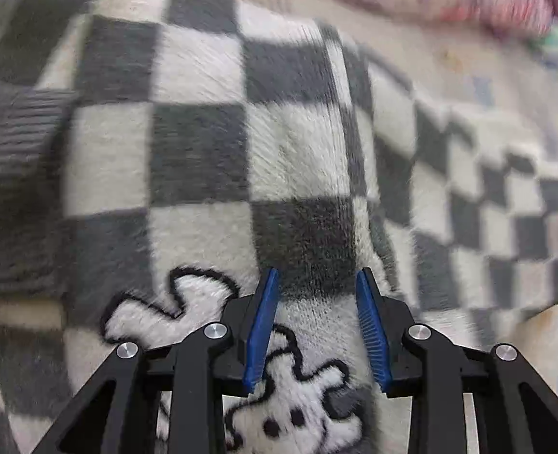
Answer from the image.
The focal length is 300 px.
Q: Give the depth of the spot at <452, 150> relative to the camera. In inches, please.
A: 6.9
Q: Depth to the spot at <185, 265>, please. In inches, please.
A: 4.3
Q: Compute the depth of the spot at <379, 134> in camera coordinates. In inches, please.
A: 5.5
